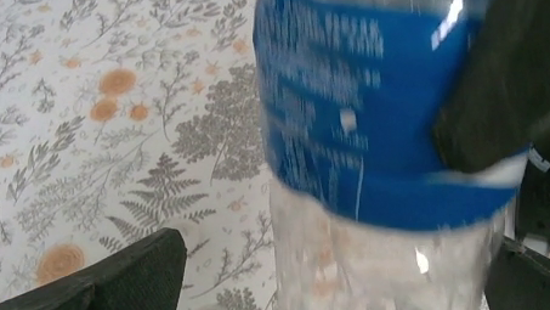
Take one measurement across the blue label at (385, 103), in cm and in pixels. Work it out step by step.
True size ≈ 4.3 cm
Edges: (375, 224), (393, 10)
Apparent size = √((393 − 375)² + (224 − 10)²) = 215 px
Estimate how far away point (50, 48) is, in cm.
55.9
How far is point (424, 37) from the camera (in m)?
0.080
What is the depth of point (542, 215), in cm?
42.9
